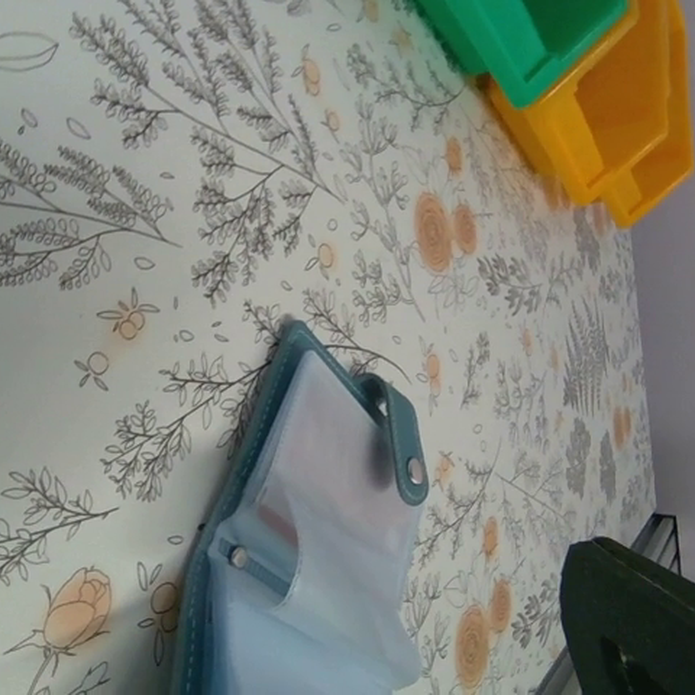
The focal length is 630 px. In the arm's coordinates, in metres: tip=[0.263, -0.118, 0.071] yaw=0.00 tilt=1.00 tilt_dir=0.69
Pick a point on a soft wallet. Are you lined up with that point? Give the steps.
Soft wallet: at (293, 629)
Spot straight below the gripper: (38, 529)
Gap right in the image ≈ 0.060 m
Gap up in the image ≈ -0.030 m
Image right, in the arm's axes = (cos(yaw), sin(yaw)) = (cos(0.00), sin(0.00)) = (1.000, 0.000)
Image up, in the arm's axes = (-sin(yaw), cos(yaw)) = (0.000, 1.000)
Move = gap right × image right + gap up × image up = 0.060 × (1.000, 0.000) + (-0.030) × (0.000, 1.000) = (0.060, -0.030) m
Target = tip + move = (0.263, -0.118) + (0.060, -0.030) = (0.323, -0.148) m
Distance to move = √(0.060² + (-0.030)²) = 0.067 m
Lined up (within 0.02 m)? 0.067 ≥ 0.02, so no
